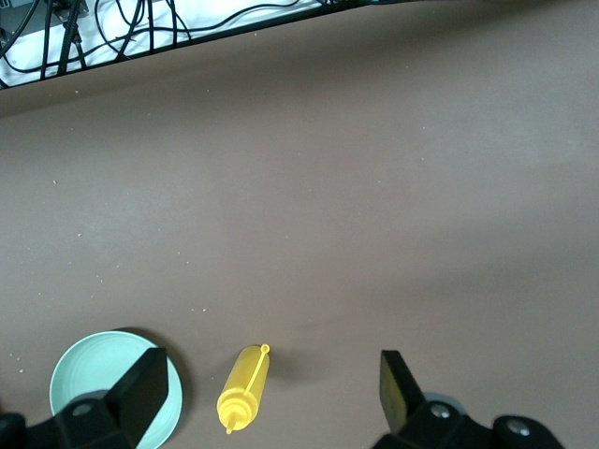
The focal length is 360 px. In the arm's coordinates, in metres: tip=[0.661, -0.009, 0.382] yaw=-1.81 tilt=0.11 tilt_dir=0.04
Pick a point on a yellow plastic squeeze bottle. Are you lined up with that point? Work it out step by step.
Yellow plastic squeeze bottle: pixel (238, 404)
Where the gripper would land: (300, 262)
Error right in the image ≈ -0.069 m
Error up in the image ≈ -0.142 m
Image right, in the arm's axes = (cos(yaw), sin(yaw)) = (cos(-1.81), sin(-1.81)) = (-0.237, -0.972)
Image up, in the arm's axes = (-sin(yaw), cos(yaw)) = (0.972, -0.237)
Move = error right · image right + error up · image up = -0.069 · (-0.237, -0.972) + (-0.142) · (0.972, -0.237) = (-0.122, 0.101) m
Goal = tip + move = (0.661, -0.009) + (-0.122, 0.101) = (0.539, 0.092) m
Distance to move = √((-0.122)² + 0.101²) = 0.158 m
Lined up (within 0.02 m)? 0.158 ≥ 0.02, so no
